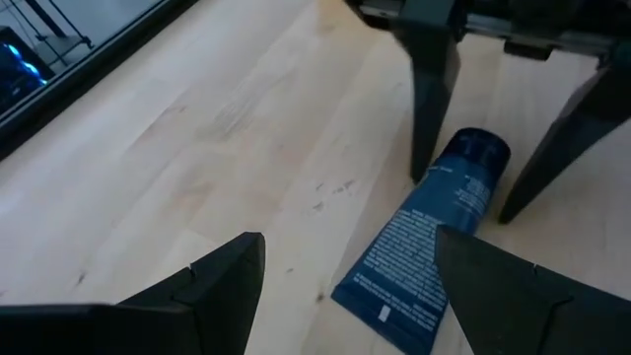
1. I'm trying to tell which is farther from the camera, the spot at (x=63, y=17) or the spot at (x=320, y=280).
the spot at (x=63, y=17)
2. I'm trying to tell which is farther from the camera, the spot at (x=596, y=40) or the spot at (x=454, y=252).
the spot at (x=596, y=40)
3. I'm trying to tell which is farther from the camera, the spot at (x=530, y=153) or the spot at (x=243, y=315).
the spot at (x=530, y=153)
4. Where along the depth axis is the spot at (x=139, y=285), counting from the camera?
16.9 centimetres
